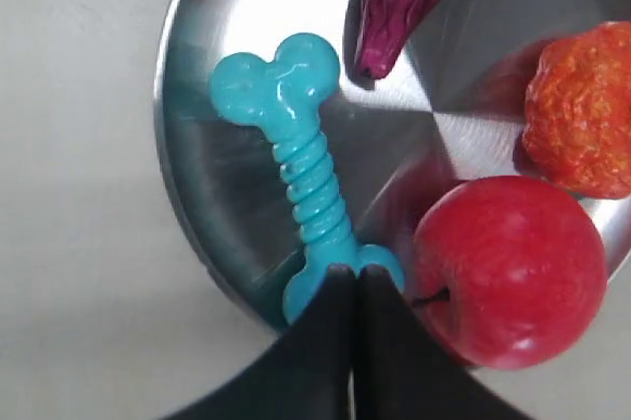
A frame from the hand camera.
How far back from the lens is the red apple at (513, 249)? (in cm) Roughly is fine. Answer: around 21 cm
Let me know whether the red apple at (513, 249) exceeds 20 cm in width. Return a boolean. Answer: false
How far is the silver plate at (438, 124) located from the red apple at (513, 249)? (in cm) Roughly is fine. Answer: around 8 cm
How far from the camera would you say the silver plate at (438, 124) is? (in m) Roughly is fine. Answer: around 0.27 m
